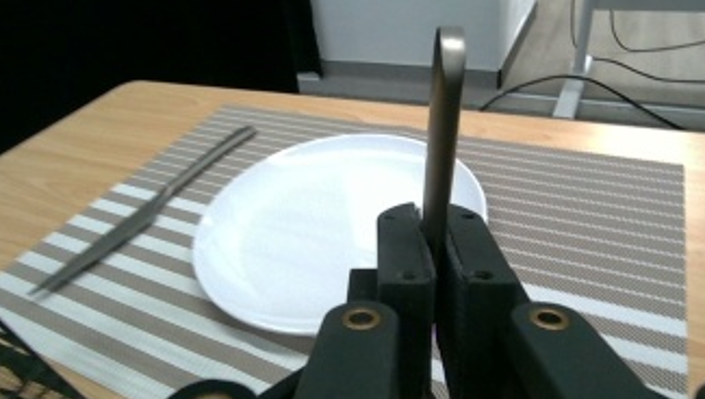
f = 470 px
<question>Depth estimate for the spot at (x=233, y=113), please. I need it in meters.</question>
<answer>around 0.521 meters</answer>
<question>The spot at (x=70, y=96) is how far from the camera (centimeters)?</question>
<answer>around 128.5 centimeters</answer>
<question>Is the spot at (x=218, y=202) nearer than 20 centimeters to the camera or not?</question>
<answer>nope</answer>
